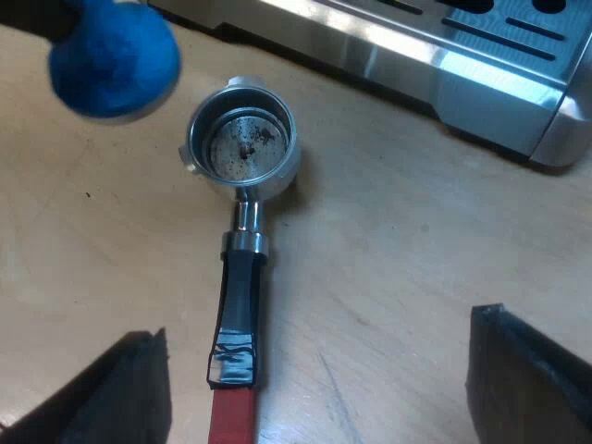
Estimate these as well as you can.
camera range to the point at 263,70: 39.6 centimeters
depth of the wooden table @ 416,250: 33.5 centimeters
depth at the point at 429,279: 32.7 centimeters
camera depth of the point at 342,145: 36.7 centimeters
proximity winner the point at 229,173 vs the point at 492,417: the point at 492,417
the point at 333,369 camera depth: 31.0 centimeters
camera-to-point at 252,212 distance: 31.4 centimeters
